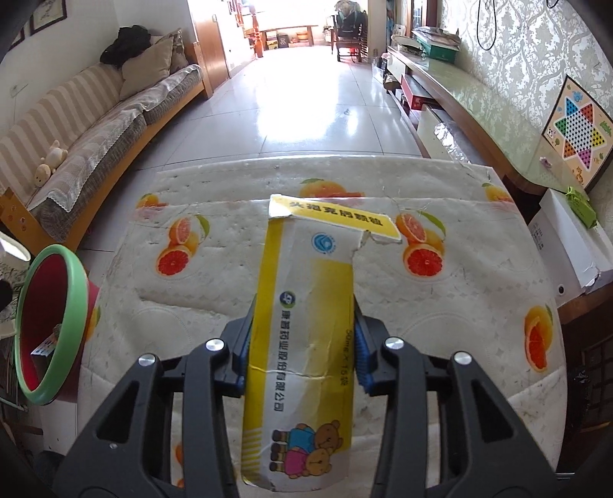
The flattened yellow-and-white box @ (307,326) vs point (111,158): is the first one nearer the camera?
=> yep
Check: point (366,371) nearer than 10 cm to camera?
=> yep
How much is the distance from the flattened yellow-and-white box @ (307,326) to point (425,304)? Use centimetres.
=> 12.8 cm
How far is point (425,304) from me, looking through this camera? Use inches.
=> 6.6 in
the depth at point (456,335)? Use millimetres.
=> 149 mm
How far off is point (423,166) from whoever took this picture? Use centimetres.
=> 26.7 cm
